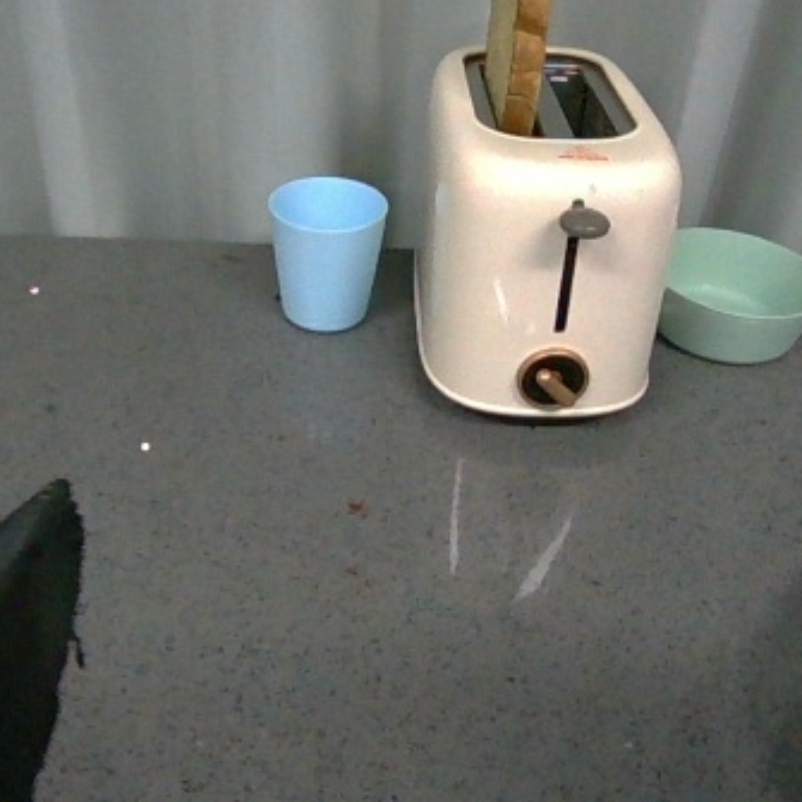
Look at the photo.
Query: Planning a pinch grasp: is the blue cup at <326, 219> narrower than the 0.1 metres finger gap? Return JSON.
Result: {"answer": true}
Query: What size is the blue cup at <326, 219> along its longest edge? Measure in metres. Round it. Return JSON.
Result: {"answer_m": 0.10}
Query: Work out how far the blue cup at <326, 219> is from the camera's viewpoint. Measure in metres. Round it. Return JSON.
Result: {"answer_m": 0.65}
